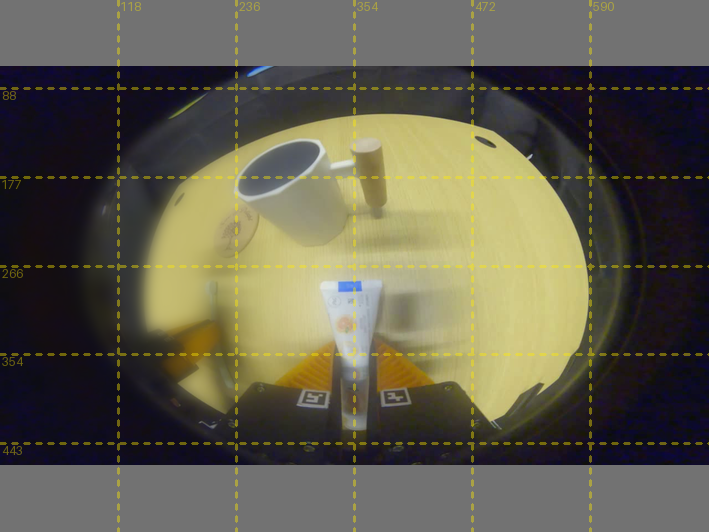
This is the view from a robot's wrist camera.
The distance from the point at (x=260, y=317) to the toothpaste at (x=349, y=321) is 4.9 inches.
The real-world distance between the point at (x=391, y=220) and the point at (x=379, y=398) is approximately 7.3 inches.
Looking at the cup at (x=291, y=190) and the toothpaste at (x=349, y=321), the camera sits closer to the cup.
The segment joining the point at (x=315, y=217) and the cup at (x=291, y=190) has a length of 1.7 inches.
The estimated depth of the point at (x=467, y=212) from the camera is 7.0 inches.
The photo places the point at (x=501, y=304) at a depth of 5.8 inches.
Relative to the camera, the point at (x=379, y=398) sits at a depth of 2.4 inches.
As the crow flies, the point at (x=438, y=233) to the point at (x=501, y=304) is 4.7 inches.
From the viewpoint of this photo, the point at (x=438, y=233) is 7.0 inches away.
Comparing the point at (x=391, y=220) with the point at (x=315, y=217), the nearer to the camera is the point at (x=315, y=217).
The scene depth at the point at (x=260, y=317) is 7.2 inches.
